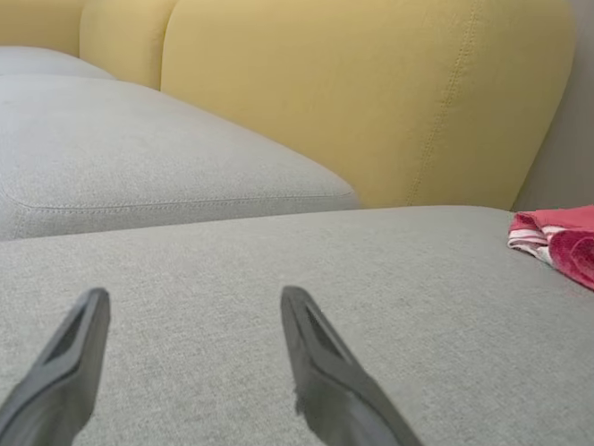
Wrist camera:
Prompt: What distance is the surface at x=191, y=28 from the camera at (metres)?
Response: 1.300

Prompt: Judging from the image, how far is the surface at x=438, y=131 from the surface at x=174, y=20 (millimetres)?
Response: 1042

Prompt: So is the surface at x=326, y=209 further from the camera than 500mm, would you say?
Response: yep

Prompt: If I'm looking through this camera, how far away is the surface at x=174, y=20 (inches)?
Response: 55.4

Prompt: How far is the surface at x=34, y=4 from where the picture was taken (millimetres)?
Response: 2180

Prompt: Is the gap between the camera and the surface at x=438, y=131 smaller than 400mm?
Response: nope

